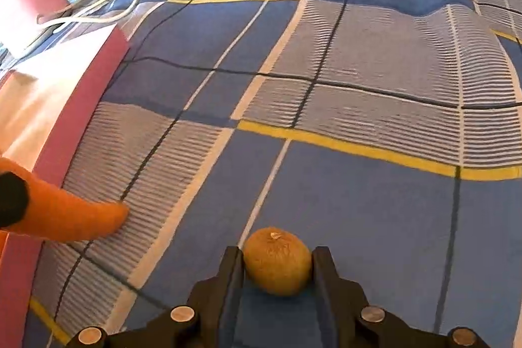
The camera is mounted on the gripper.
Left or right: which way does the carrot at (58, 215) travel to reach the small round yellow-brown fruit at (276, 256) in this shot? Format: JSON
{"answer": "right"}
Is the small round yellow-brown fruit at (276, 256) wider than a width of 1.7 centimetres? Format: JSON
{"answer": true}
